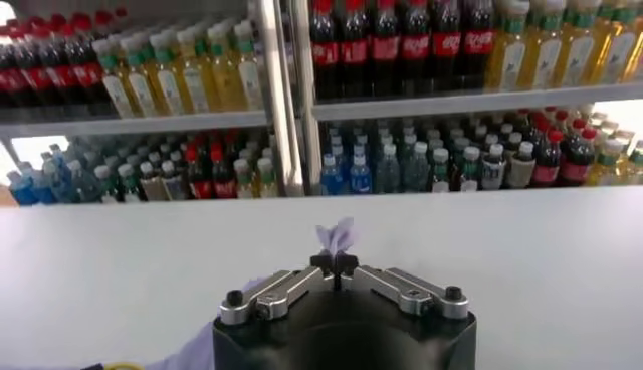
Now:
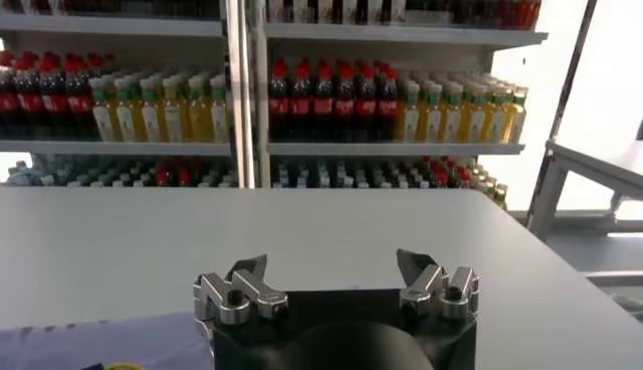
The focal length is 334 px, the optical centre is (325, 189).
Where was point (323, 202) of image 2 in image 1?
[416, 228]
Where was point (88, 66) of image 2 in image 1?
[93, 26]
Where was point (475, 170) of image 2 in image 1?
[595, 120]
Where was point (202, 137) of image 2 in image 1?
[233, 104]
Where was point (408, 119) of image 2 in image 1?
[509, 56]
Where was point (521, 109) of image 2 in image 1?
out of view
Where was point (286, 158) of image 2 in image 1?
[338, 121]
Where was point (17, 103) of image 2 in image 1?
[23, 80]
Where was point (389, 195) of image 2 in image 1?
[535, 206]
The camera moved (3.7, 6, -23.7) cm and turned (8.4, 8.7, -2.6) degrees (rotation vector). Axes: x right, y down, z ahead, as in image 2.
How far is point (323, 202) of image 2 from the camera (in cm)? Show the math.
Match in image 1: (416, 228)
Lens distortion: small
Corrected for the turn = (416, 228) rotated by (-8.4, -8.7, 2.6) degrees = (362, 280)
Parallax in y = 280 − 202 = 78 px
Pixels from centre = 280 − 189 = 91 px
Depth = (focal length × move down − pixels from centre × move ahead) ÷ parallax = (334 × 6 − 91 × (-23.7)) ÷ 78 = (2004 − (-2156.7)) ÷ 78 = 4160.7 ÷ 78 = 53.3 cm
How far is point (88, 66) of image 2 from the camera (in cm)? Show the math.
Match in image 1: (93, 26)
Lens distortion: small
Corrected for the turn = (93, 26) rotated by (-8.4, -8.7, 2.6) degrees = (35, 55)
Parallax in x = 35 − 88 = -53 px
Pixels from centre = 35 − 325 = -290 px
Depth = (focal length × move right − pixels from centre × move ahead) ÷ parallax = (334 × 3.7 − (-290) × (-23.7)) ÷ (-53) = (1235.8 − 6873) ÷ (-53) = -5637.2 ÷ (-53) = 106.4 cm
